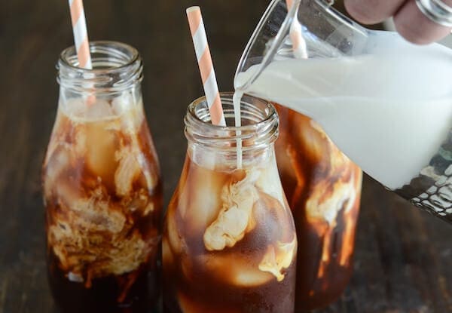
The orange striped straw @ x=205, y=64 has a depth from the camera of 22.0 inches.
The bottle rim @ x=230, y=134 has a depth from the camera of 21.6 inches.
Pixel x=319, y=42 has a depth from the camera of 21.4 inches.
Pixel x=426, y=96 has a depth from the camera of 21.0 inches.
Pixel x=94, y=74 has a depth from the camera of 23.5 inches.
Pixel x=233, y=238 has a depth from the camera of 21.9 inches.
